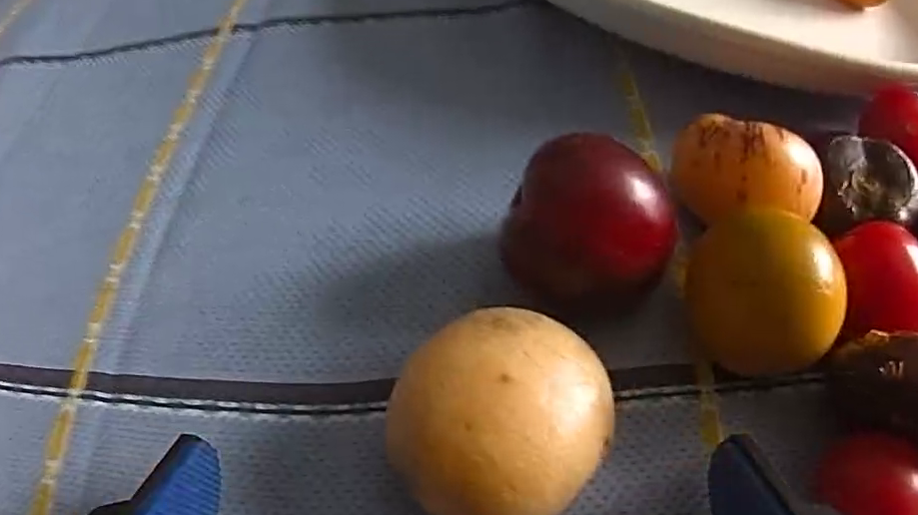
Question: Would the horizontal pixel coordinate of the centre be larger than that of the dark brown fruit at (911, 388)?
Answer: no

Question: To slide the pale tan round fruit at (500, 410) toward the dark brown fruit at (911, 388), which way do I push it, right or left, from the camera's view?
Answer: right

